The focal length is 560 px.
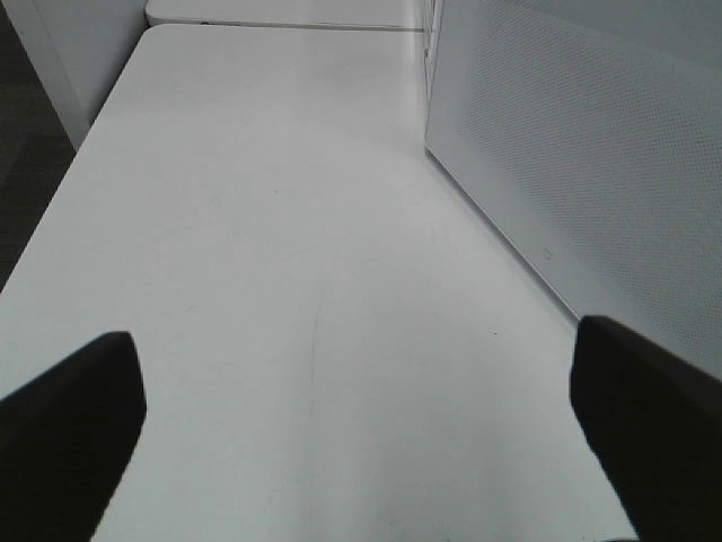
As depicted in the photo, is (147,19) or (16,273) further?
(147,19)

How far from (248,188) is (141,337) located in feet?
0.557

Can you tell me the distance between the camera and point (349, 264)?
45.5cm

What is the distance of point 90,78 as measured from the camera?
0.582m

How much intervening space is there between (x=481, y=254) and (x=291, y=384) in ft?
0.623

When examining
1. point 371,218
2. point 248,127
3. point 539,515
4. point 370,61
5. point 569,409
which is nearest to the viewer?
point 539,515

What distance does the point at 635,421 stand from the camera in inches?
3.93

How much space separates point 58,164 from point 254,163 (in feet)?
4.360

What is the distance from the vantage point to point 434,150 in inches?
20.75

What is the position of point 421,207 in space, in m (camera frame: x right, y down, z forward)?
(0.056, -0.035, 0.500)

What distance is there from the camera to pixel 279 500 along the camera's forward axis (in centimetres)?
33.4

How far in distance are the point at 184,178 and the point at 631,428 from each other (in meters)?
0.480

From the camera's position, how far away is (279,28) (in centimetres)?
70.5

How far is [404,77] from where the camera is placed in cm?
63.6

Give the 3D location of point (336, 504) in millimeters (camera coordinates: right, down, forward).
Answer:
(-13, 153, 333)

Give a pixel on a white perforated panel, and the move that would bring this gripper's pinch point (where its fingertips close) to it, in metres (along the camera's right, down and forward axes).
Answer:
[587, 169], offset (0.143, -0.080, 0.230)

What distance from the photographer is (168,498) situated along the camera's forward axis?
335mm

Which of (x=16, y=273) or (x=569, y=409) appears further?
(x=16, y=273)
